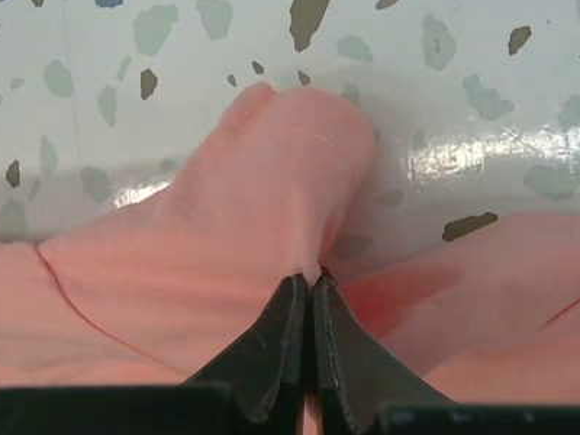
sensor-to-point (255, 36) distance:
22 cm
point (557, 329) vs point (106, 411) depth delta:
16 cm
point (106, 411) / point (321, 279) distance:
12 cm
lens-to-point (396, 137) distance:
21 cm
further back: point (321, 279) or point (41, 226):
Point (41, 226)
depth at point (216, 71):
23 cm
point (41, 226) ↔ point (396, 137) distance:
17 cm
